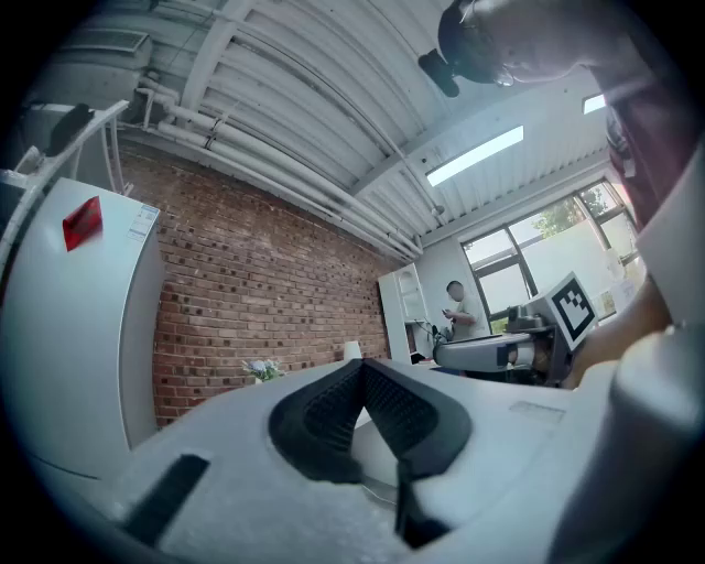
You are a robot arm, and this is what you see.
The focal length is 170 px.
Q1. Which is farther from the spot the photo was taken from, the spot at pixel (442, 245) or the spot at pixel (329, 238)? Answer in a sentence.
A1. That would be the spot at pixel (442, 245).

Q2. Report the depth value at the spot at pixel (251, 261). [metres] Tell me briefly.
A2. About 1.13 metres.

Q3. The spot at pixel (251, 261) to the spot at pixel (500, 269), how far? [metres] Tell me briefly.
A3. Best guess: 3.51 metres.

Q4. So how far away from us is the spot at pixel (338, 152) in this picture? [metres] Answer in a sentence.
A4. It's roughly 1.49 metres from the lens.

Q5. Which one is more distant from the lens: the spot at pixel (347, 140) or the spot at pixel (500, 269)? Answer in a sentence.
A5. The spot at pixel (500, 269) is deeper.

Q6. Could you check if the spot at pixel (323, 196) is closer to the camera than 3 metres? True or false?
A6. true

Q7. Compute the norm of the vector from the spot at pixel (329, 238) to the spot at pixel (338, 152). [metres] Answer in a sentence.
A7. That's roughly 0.94 metres.

